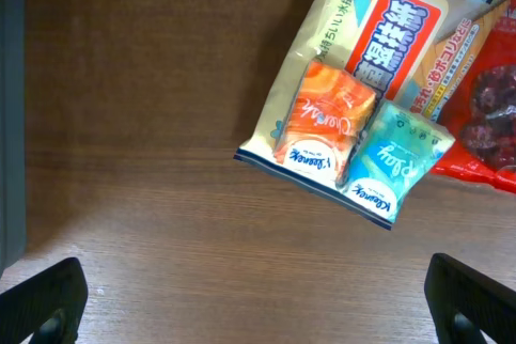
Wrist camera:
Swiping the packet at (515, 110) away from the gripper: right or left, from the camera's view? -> right
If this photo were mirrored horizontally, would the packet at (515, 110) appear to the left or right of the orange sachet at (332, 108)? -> left
